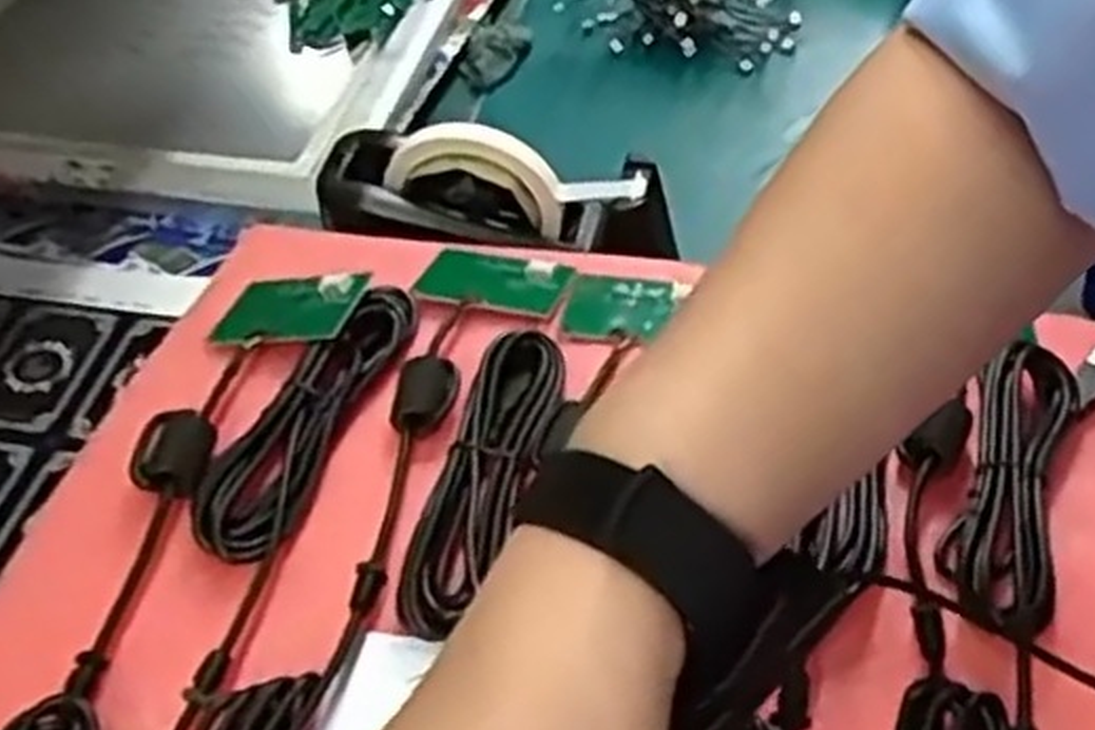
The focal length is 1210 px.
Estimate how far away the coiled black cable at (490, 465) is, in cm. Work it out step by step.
Edge pixels: (543, 332), (415, 636)
Actual span ≈ 13.1 cm
Span in the image = √((543 − 415)² + (636 − 332)²) = 330 px
Depth = focal length × actual span ÷ span in the image = 1210 × 13.1 ÷ 330 = 48.0 cm
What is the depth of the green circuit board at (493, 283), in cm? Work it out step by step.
Edge pixels: (425, 268), (563, 293)
Actual span ≈ 6.7 cm
Span in the image = √((563 − 425)² + (293 − 268)²) = 140 px
Depth = focal length × actual span ÷ span in the image = 1210 × 6.7 ÷ 140 = 57.9 cm
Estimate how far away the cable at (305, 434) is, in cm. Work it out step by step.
Edge pixels: (412, 300), (205, 548)
Actual span ≈ 13.4 cm
Span in the image = √((412 − 205)² + (548 − 300)²) = 323 px
Depth = focal length × actual span ÷ span in the image = 1210 × 13.4 ÷ 323 = 50.2 cm
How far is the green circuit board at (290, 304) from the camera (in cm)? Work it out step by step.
Edge pixels: (209, 340), (369, 274)
Actual span ≈ 7.8 cm
Span in the image = √((369 − 209)² + (340 − 274)²) = 173 px
Depth = focal length × actual span ÷ span in the image = 1210 × 7.8 ÷ 173 = 54.6 cm
